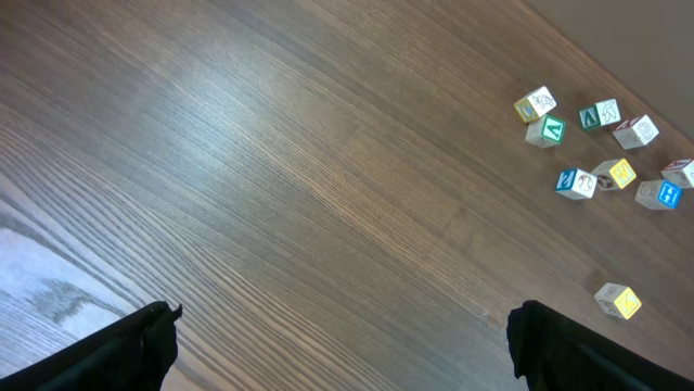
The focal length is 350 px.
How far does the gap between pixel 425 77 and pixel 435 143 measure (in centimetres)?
8.8

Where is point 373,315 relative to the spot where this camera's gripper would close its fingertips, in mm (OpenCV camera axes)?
(32, 108, 326)

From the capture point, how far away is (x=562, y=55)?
48.9cm

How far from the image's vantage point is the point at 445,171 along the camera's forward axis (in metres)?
0.449

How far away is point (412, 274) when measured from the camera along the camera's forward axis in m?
0.432

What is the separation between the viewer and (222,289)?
0.398 m

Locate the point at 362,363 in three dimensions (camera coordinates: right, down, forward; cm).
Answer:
(1.8, 19.7, 41.5)

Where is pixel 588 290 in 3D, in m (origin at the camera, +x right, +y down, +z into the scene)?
(0.322, 0.125, 0.466)

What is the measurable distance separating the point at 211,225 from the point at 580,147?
494 mm

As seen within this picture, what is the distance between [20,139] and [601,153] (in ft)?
2.356

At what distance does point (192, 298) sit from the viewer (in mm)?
393

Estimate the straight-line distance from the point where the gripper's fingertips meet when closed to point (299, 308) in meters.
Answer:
0.333

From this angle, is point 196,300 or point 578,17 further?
point 578,17

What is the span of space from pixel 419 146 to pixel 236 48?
0.252 m

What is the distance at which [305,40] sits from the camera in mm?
435

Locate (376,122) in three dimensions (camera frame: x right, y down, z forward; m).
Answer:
(0.037, -0.093, 0.440)

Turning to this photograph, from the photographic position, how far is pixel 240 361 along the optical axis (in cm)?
39.5

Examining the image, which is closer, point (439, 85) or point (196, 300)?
point (196, 300)

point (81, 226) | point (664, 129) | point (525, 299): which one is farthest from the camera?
point (664, 129)

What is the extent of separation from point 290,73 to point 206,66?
0.098 metres

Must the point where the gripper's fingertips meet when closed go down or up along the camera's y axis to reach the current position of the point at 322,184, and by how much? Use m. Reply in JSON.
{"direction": "up", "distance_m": 0.049}

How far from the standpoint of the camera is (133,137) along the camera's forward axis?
396 mm

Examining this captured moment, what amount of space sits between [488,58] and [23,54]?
556 mm

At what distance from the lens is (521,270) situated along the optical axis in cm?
45.4

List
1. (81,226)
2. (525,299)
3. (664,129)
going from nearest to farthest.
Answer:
(81,226) < (525,299) < (664,129)

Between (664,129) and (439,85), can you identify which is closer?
(439,85)

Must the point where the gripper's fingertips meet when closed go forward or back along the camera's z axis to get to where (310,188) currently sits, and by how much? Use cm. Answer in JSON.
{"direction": "forward", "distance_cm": 32.6}
